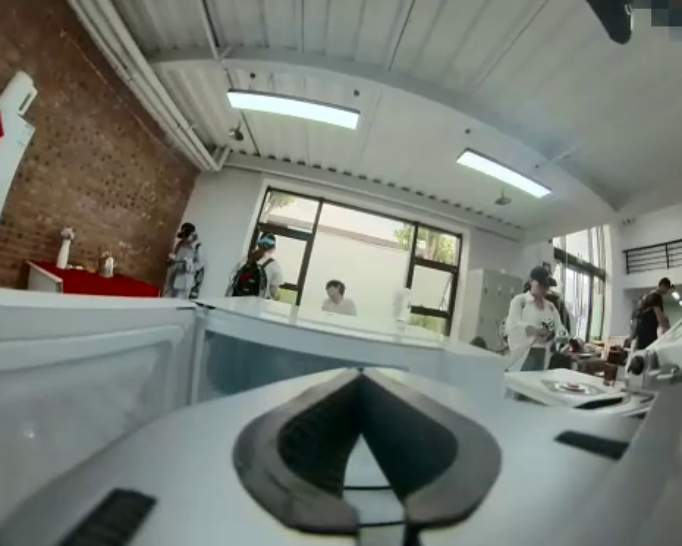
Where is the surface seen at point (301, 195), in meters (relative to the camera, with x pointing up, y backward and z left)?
(1.118, -3.093, 0.587)

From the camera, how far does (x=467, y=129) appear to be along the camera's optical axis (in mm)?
1616

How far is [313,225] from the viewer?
3.077 metres

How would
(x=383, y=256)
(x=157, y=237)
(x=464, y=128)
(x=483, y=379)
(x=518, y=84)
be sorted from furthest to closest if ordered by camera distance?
(x=383, y=256)
(x=157, y=237)
(x=464, y=128)
(x=518, y=84)
(x=483, y=379)

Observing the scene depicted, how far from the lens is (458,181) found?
96.08 inches

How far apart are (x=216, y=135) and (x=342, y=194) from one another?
1.874 meters

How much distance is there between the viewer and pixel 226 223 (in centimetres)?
272.1

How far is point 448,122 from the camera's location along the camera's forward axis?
5.261 ft

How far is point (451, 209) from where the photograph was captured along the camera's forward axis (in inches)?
118.45

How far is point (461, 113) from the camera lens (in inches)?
49.40

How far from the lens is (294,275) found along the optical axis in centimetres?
300.1

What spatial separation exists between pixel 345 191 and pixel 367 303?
1.621 meters

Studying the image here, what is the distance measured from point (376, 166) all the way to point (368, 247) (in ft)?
3.727

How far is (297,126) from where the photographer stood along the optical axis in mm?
2095

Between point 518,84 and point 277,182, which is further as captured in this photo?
point 277,182

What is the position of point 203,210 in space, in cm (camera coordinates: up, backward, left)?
(81.6, -267.6, 186.7)

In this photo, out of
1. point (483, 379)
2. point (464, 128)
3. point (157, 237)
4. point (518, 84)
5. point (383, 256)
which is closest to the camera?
point (483, 379)

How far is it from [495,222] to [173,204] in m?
4.716

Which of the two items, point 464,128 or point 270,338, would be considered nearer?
point 270,338

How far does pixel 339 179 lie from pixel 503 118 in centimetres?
206.0

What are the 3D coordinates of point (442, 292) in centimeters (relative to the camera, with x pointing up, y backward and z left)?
(-32.8, -328.6, -159.8)

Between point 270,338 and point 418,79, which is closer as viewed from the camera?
point 270,338

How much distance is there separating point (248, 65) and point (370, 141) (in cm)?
139.2
